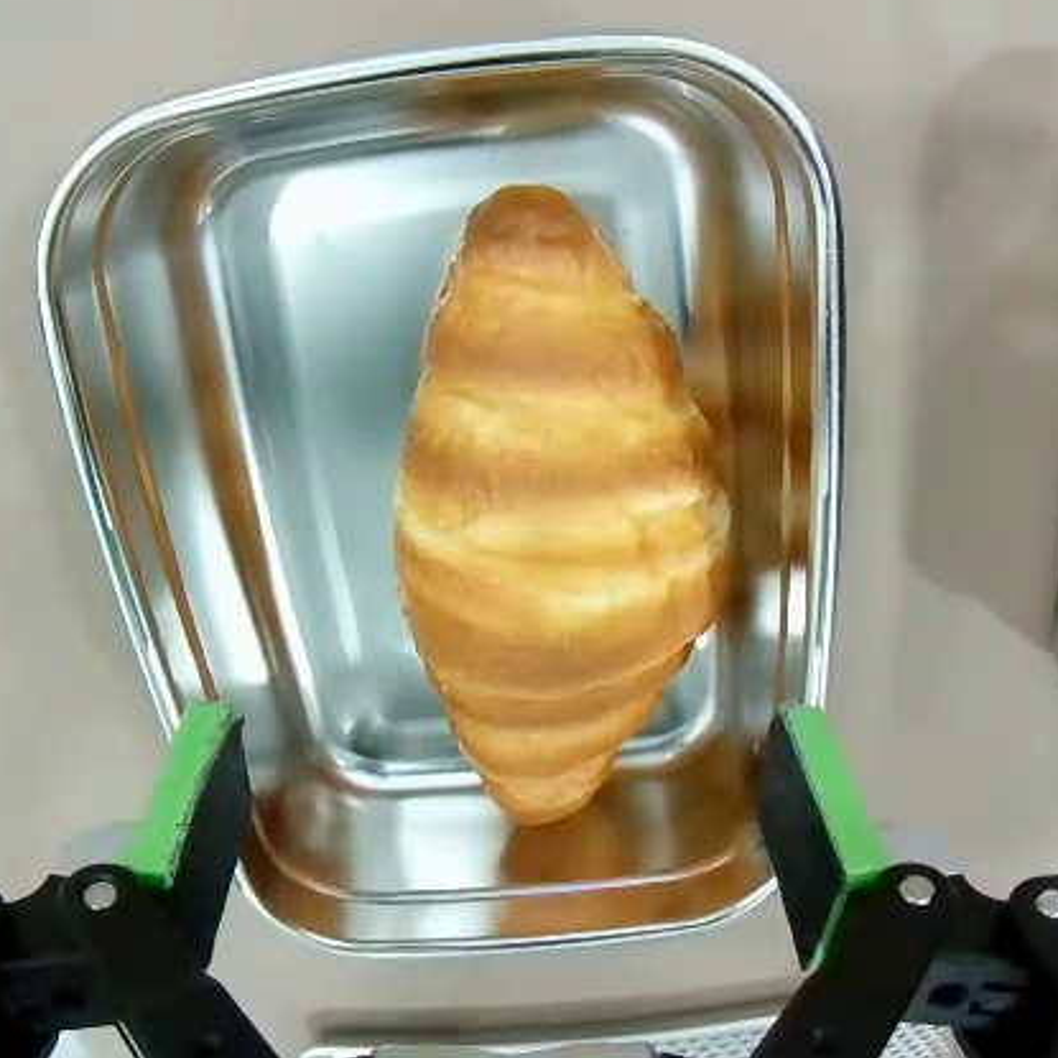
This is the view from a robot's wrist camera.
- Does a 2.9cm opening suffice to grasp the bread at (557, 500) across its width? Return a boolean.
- False
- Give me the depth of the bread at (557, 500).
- Estimated at 0.164m.
